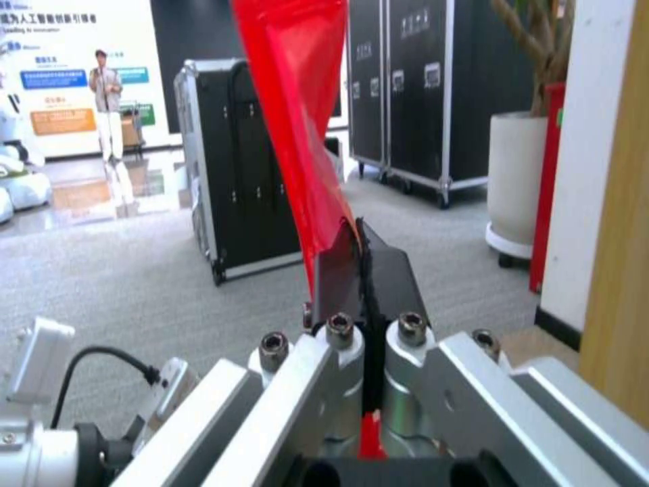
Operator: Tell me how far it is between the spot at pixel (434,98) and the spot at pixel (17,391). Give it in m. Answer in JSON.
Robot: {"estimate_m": 2.20}
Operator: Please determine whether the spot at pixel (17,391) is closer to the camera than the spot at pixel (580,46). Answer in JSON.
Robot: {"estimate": true}
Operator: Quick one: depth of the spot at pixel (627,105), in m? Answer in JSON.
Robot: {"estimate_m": 0.22}
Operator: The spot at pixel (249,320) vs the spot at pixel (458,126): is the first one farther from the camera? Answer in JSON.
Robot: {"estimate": false}
